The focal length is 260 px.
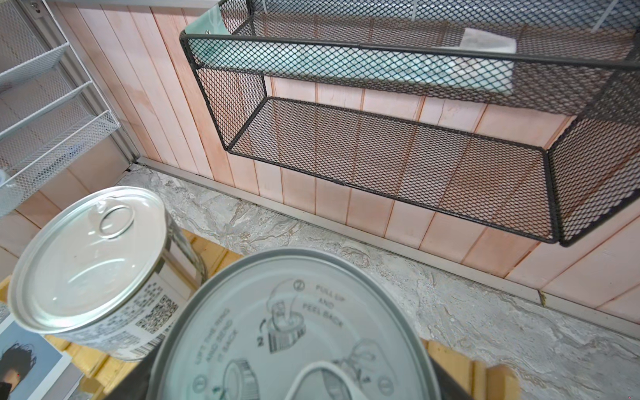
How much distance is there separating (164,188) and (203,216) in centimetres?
15.4

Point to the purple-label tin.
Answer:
[294,348]

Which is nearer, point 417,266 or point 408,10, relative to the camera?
point 408,10

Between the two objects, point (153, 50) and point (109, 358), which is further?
point (153, 50)

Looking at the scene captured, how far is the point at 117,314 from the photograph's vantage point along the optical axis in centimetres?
10.5

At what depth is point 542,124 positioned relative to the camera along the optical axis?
0.294m

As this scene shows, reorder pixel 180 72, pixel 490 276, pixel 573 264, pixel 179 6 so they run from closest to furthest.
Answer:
pixel 179 6, pixel 573 264, pixel 180 72, pixel 490 276

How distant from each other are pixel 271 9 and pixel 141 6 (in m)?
0.250

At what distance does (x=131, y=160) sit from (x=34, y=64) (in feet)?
1.043

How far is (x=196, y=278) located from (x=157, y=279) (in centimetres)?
3.7

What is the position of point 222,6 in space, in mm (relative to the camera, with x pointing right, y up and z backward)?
(-94, 173, -237)

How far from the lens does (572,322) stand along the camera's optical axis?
0.443 metres

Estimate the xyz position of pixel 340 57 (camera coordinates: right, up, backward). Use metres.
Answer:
(0.013, 0.092, -0.180)

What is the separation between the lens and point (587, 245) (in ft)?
1.256

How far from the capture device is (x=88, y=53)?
477mm

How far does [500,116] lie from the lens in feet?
0.994

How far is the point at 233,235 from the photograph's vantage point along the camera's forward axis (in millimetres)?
537

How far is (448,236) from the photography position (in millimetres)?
470
